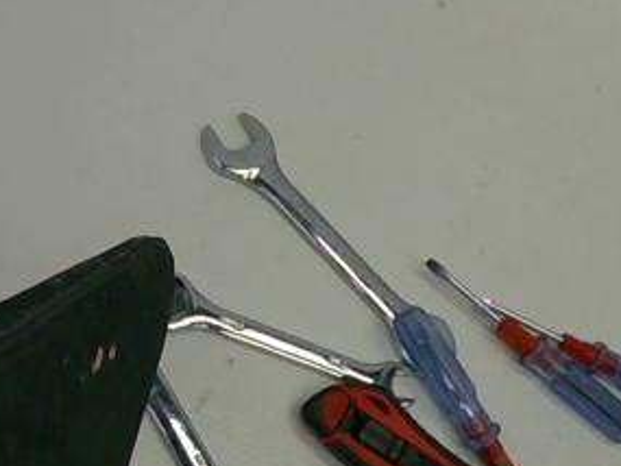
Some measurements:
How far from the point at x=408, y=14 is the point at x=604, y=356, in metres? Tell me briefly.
The distance separating the point at x=604, y=356 and the point at x=408, y=14 is roughly 0.252 m.
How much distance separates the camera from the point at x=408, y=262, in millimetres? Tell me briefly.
The z-distance from the camera to the point at x=408, y=262 is 483 mm.
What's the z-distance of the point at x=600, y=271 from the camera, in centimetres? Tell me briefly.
Along the camera's viewing axis, the point at x=600, y=271 is 52.6 cm out.
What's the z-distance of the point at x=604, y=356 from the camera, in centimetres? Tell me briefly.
From the viewpoint of this photo, the point at x=604, y=356 is 48.8 cm away.
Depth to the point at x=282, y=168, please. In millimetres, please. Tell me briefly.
Relative to the camera, the point at x=282, y=168 sits at a depth of 480 mm.
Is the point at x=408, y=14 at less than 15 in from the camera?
no
